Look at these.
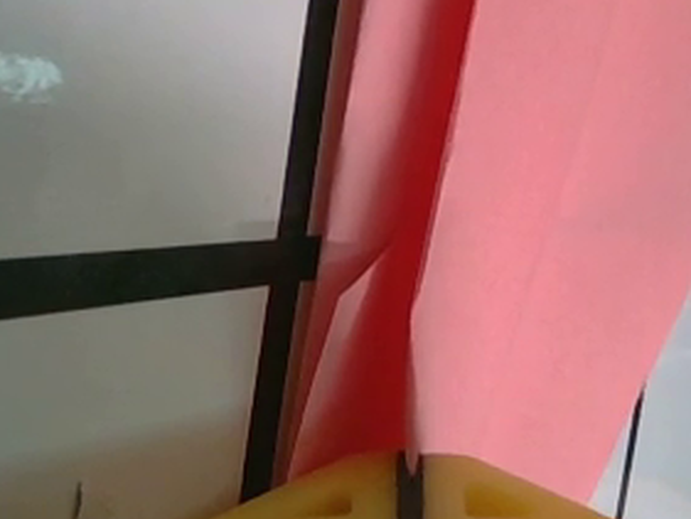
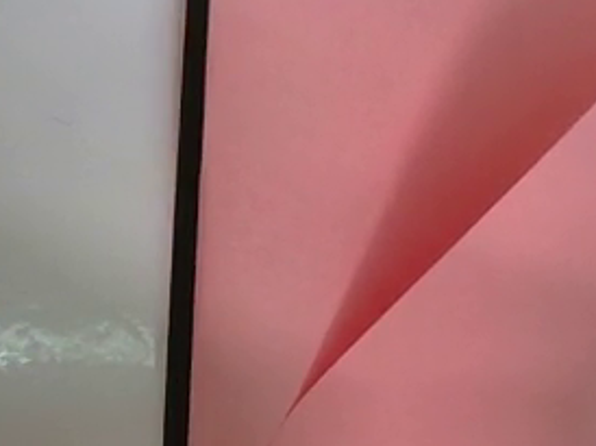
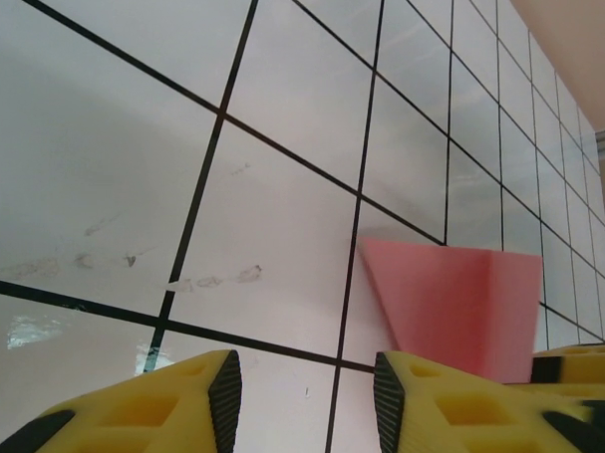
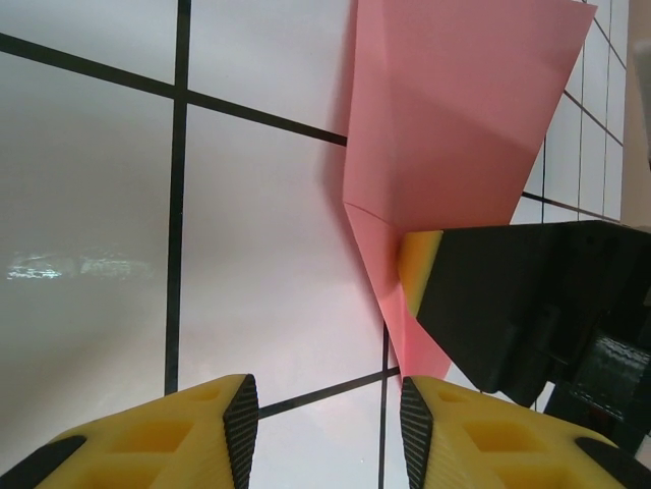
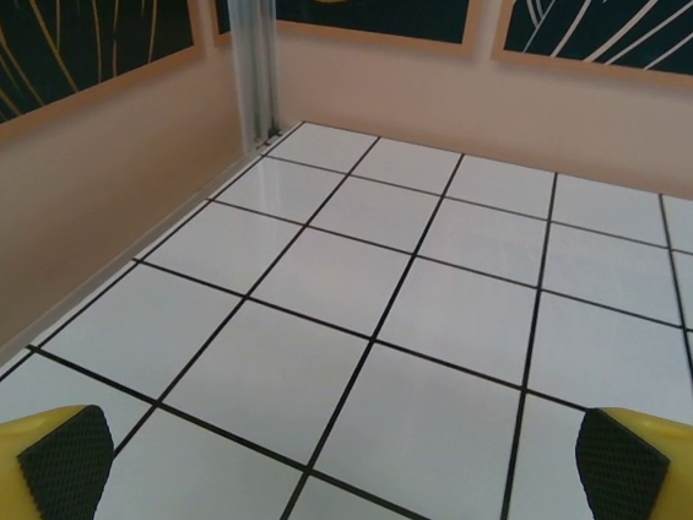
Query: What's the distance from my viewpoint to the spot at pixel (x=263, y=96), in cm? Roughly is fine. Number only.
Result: 58
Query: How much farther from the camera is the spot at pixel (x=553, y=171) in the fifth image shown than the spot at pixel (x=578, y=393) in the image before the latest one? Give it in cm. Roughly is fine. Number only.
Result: 42
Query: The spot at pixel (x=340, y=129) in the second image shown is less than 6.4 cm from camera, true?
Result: No
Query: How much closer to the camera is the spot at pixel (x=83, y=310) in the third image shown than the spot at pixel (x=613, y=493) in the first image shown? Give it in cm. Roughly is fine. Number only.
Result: 3
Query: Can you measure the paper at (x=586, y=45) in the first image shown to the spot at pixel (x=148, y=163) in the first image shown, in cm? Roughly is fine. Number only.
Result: 7
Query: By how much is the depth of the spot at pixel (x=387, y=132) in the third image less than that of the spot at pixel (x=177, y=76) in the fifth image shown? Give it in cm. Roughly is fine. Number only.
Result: 19
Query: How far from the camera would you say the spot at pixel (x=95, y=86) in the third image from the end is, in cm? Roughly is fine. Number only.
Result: 15
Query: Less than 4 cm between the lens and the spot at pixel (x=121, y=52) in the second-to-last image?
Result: No
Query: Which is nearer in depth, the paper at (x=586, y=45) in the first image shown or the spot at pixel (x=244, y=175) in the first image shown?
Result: spot at pixel (x=244, y=175) in the first image shown
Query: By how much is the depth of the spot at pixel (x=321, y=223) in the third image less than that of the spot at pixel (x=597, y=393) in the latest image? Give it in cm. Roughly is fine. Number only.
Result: 8
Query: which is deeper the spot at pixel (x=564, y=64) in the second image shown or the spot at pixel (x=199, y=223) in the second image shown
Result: spot at pixel (x=564, y=64) in the second image shown
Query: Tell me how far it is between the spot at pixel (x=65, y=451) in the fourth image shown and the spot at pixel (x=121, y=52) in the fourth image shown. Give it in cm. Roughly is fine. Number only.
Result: 9
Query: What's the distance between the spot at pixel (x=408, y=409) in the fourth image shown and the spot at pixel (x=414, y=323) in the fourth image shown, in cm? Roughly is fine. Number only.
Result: 10
